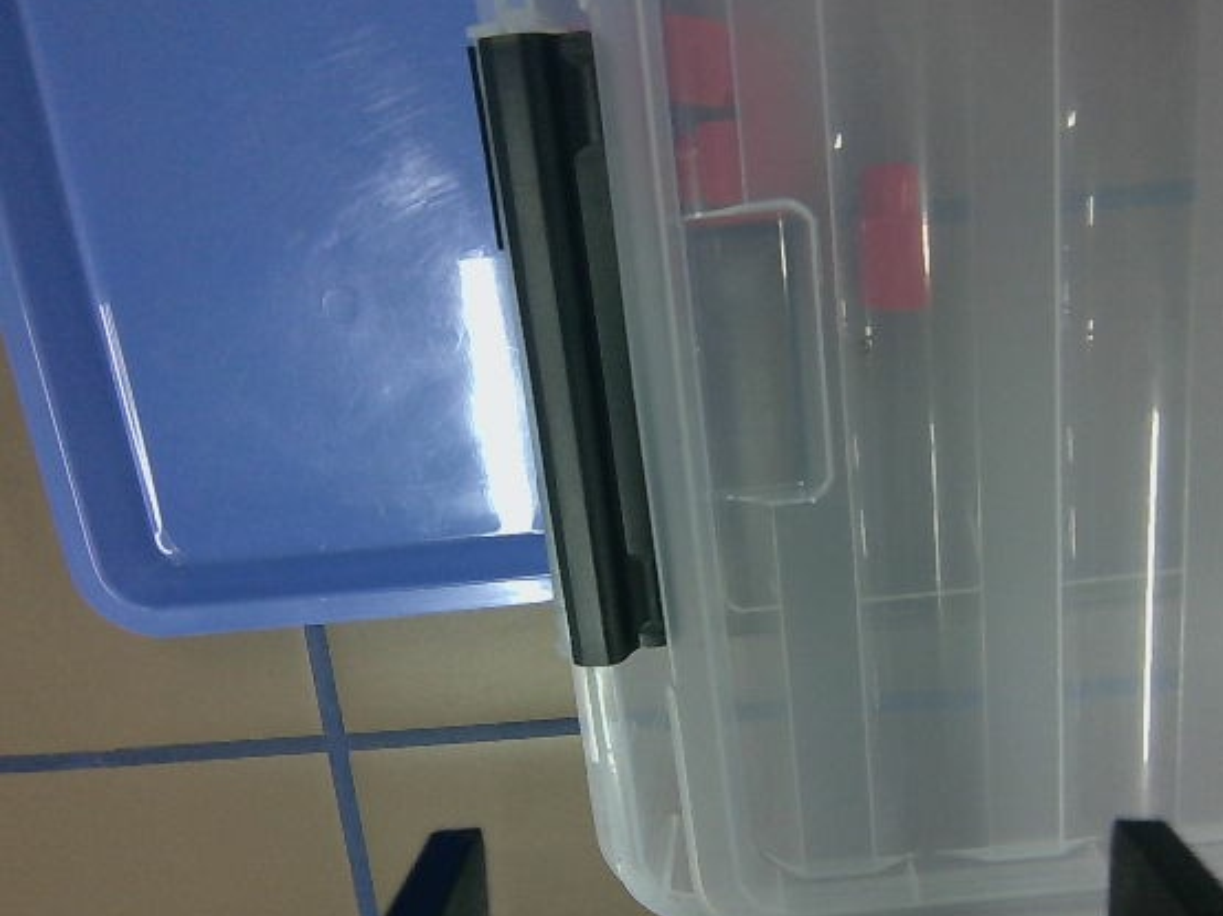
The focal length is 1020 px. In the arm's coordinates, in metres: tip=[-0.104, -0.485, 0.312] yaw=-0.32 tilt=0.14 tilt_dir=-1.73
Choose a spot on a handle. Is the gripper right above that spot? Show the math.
Handle: pixel (537, 82)
Where the gripper would land: (727, 435)
Error right in the picture ≈ -0.051 m
Error up in the picture ≈ 0.129 m
Picture right, in the arm's axes = (cos(yaw), sin(yaw)) = (cos(-0.32), sin(-0.32)) = (0.949, -0.315)
Picture up, in the arm's axes = (-sin(yaw), cos(yaw)) = (0.315, 0.949)
Move = error right × picture right + error up × picture up = -0.051 × (0.949, -0.315) + 0.129 × (0.315, 0.949) = (-0.008, 0.138) m
Target = tip + move = (-0.104, -0.485) + (-0.008, 0.138) = (-0.112, -0.347) m
Distance to move = √((-0.008)² + 0.138²) = 0.138 m
Lined up (within 0.02 m)? 0.138 ≥ 0.02, so no
